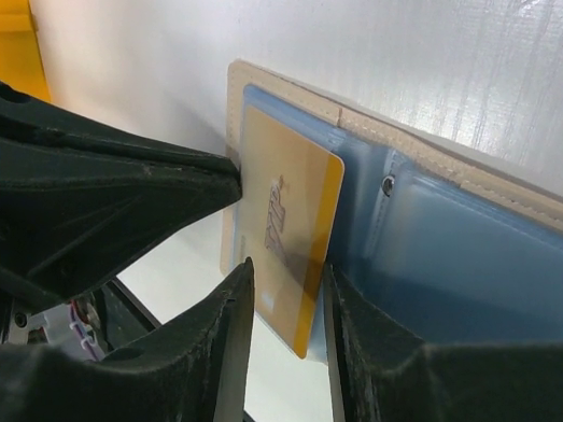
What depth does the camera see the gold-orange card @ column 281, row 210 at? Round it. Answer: It's about 16 centimetres away.
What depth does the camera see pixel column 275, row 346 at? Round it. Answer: It's about 21 centimetres away.
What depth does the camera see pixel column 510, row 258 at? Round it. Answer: It's about 10 centimetres away.
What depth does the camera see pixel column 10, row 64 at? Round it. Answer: It's about 32 centimetres away.
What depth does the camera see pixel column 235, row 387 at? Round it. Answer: It's about 10 centimetres away.
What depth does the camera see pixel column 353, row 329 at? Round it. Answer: It's about 9 centimetres away.
